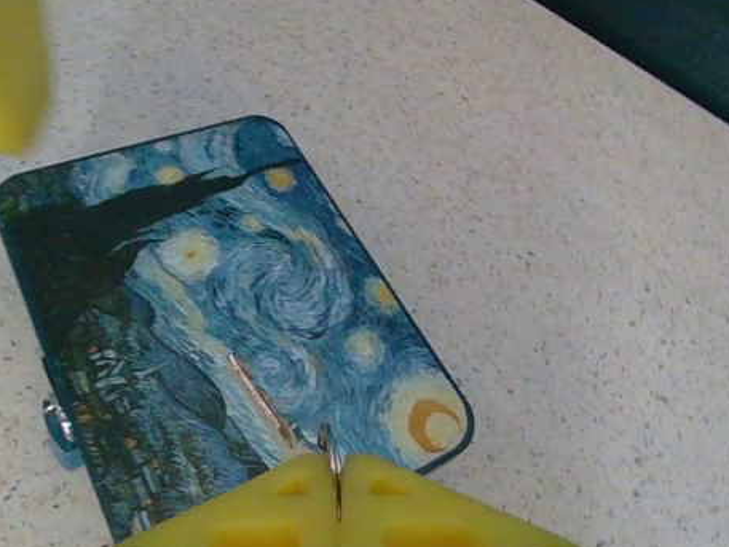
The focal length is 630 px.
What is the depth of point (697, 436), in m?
0.337
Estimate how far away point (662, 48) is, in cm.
52.3
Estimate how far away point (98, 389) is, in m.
0.207
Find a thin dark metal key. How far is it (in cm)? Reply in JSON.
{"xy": [262, 402], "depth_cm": 21.7}
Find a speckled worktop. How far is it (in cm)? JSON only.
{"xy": [584, 187], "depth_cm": 42.8}
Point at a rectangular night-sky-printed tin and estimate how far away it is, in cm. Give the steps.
Location: (297, 267)
Edge pixels: (46, 367), (386, 282)
Span in pixels = sqrt((386 - 46)^2 + (367 - 282)^2) = 350 px
Actual span ≈ 13.0 cm
Depth = focal length * actual span / span in pixels = 630 * 13.0 / 350 = 23.4 cm
